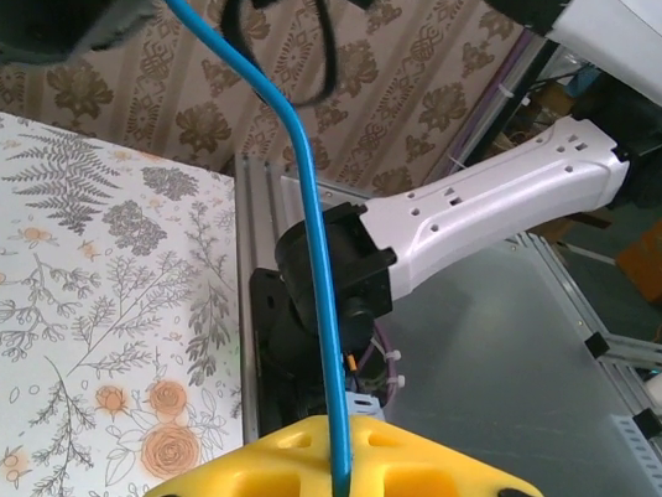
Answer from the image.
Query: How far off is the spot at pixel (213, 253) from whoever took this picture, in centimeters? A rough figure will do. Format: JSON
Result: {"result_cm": 48}
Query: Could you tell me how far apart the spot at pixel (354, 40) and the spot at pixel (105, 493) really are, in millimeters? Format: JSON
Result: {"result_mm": 505}
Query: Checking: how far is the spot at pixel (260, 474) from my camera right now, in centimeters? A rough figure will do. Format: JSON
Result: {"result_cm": 7}
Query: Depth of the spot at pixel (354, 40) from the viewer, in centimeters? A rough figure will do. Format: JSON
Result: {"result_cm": 56}
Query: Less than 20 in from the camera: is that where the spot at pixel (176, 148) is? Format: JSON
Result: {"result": false}
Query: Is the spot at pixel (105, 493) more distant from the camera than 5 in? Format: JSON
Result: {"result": true}
